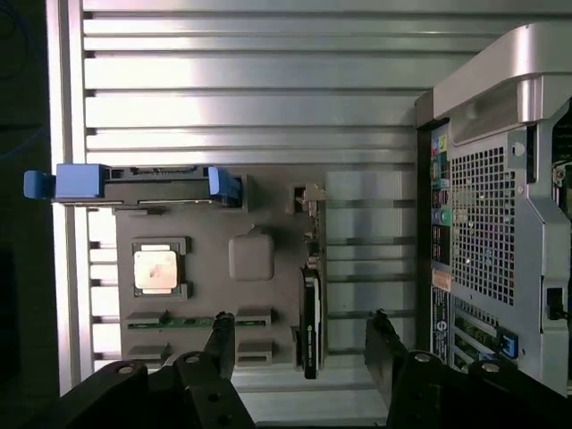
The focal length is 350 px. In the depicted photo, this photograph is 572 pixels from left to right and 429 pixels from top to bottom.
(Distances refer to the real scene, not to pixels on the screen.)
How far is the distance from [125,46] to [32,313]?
1.21 meters

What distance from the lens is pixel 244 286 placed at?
0.37 meters

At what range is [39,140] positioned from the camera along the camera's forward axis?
1.18 metres

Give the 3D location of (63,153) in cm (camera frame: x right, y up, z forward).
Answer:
(-23.4, 6.9, 36.7)

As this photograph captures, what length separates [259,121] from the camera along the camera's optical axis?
0.37m

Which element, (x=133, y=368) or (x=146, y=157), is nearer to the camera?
(x=133, y=368)

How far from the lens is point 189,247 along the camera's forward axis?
366 mm

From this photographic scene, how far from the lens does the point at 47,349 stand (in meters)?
1.21

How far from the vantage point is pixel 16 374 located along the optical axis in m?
1.21

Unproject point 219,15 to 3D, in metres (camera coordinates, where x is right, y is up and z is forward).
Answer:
(-0.069, 0.214, 0.368)

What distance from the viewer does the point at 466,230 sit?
0.975ft

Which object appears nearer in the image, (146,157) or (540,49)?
(540,49)

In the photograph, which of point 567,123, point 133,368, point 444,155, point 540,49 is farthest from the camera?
point 567,123

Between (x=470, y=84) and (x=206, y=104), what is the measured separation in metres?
0.25

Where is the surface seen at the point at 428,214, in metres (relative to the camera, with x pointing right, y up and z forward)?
(0.147, 0.005, 0.361)

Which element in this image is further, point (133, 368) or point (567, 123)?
point (567, 123)

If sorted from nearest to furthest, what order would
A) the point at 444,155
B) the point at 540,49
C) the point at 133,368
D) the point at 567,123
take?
the point at 133,368 < the point at 540,49 < the point at 444,155 < the point at 567,123

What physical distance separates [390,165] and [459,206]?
0.09m

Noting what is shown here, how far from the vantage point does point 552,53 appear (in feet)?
0.68

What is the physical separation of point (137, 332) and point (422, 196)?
0.33 m

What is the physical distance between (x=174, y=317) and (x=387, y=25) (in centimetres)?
38.0

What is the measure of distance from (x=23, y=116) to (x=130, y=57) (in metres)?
1.10

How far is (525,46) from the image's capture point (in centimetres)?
20.9
